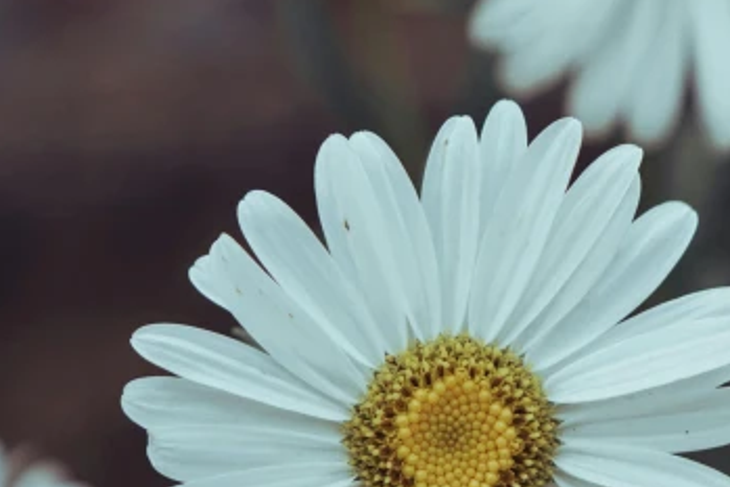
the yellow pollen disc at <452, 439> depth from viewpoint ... 9 in.
